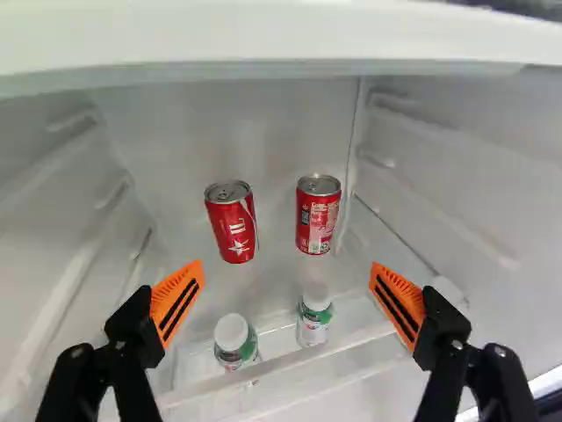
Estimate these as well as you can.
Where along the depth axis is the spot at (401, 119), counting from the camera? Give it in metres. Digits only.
0.285

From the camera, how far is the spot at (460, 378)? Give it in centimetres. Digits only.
8.8

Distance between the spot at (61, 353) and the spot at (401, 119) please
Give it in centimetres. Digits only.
38.2

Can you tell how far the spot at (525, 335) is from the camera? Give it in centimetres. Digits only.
19.2

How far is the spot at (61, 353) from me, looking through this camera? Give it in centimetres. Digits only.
9.6

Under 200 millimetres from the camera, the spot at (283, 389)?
No

